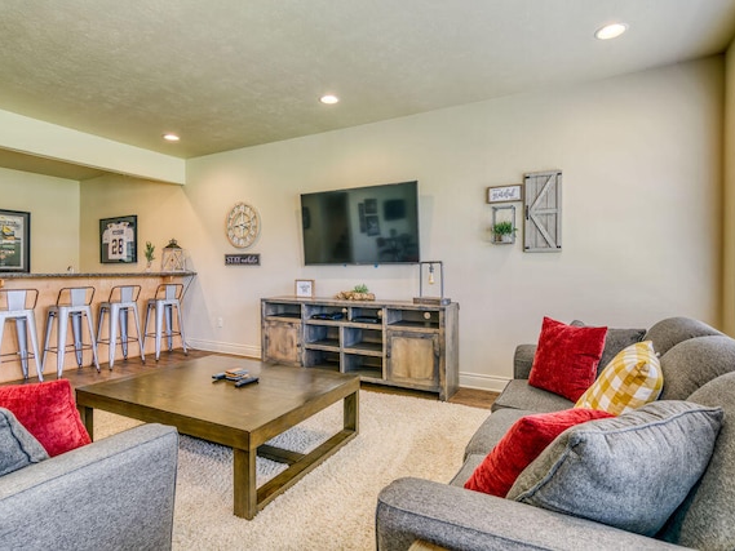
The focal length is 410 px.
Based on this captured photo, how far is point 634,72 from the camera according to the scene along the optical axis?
3.23 m

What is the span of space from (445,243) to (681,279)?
74.3 inches

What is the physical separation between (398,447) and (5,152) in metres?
6.10

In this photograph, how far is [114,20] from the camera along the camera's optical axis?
2.47m

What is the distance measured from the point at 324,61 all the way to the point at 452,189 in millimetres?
1638

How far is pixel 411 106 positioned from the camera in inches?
152

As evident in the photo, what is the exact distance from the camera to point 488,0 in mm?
2327

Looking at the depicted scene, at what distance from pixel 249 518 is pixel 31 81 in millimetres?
3700

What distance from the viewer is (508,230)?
3.62 meters

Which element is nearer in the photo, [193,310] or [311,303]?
[311,303]

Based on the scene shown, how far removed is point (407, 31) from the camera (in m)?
2.63

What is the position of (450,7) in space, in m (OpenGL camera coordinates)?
(0.48, 1.57, -2.39)

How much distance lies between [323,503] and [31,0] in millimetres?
3140

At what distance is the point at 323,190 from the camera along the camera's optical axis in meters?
4.62

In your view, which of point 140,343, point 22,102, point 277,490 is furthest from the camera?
point 140,343

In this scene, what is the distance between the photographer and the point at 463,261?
3.90 metres

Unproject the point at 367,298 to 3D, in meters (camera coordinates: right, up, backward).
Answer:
(0.00, -0.23, -4.13)

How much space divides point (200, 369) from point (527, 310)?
2.74 m

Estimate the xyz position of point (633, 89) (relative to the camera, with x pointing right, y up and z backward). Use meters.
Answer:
(2.11, 1.47, -3.24)

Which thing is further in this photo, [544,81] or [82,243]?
[82,243]

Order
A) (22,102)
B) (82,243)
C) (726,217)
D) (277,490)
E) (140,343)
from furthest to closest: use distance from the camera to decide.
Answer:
(82,243), (140,343), (22,102), (726,217), (277,490)

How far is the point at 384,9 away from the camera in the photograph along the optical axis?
94.5 inches

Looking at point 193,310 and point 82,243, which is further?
point 82,243
